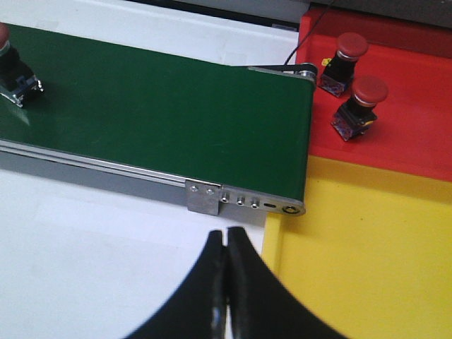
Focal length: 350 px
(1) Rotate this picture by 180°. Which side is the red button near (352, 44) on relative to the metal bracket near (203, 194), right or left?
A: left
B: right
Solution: A: left
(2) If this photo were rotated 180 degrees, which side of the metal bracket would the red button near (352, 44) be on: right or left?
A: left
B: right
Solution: A: left
